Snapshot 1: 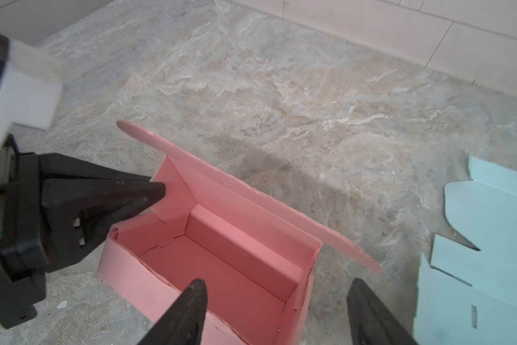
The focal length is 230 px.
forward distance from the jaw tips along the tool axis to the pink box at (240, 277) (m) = 0.108
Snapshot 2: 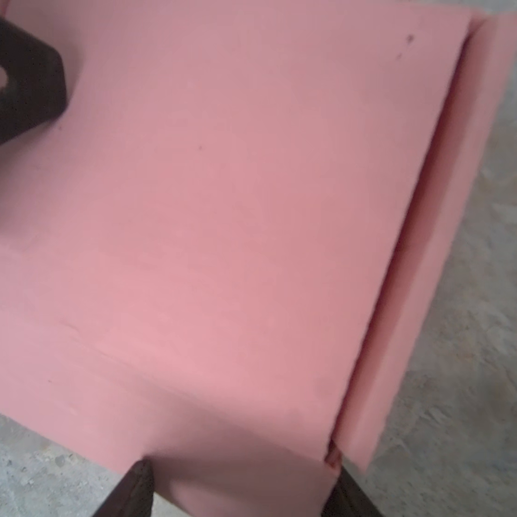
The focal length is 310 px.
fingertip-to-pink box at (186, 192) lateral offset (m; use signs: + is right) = -0.010
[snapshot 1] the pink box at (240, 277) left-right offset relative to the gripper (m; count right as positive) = -0.032
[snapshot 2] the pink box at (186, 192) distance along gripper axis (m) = 0.024
